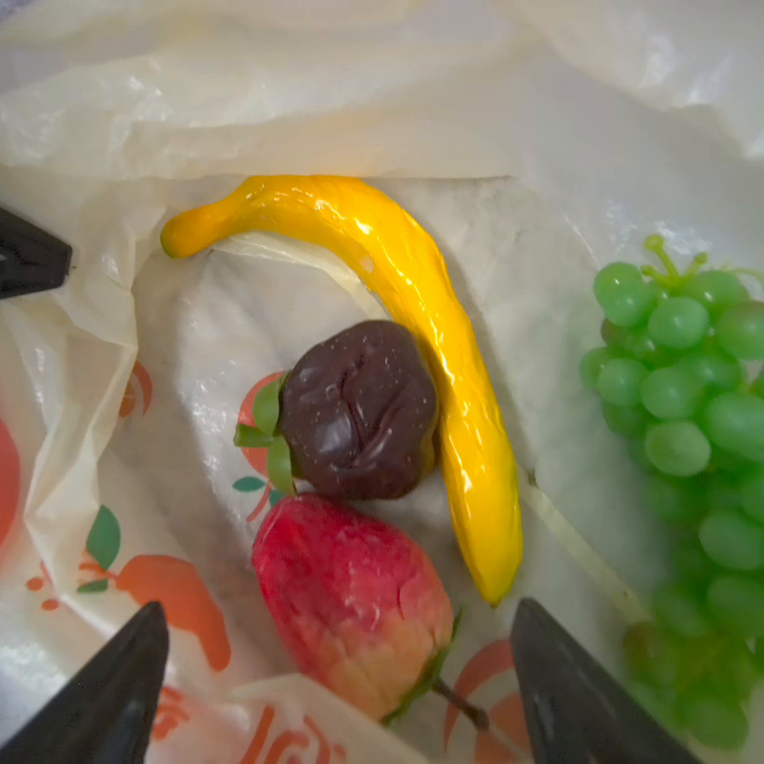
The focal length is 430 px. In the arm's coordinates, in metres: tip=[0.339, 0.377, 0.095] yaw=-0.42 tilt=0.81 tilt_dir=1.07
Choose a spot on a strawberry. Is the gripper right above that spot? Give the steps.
Strawberry: at (346, 594)
Spot straight below the gripper: (335, 608)
Error right in the picture ≈ 0.004 m
Error up in the picture ≈ 0.004 m
Picture right, in the arm's axes = (cos(yaw), sin(yaw)) = (cos(-0.42), sin(-0.42)) = (0.913, -0.408)
Picture up, in the arm's axes = (-sin(yaw), cos(yaw)) = (0.408, 0.913)
Move = error right × picture right + error up × picture up = 0.004 × (0.913, -0.408) + 0.004 × (0.408, 0.913) = (0.005, 0.002) m
Goal = tip + move = (0.339, 0.377) + (0.005, 0.002) = (0.344, 0.379) m
Distance to move = √(0.005² + 0.002²) = 0.005 m
Lined up (within 0.02 m)? 0.005 < 0.02, so yes
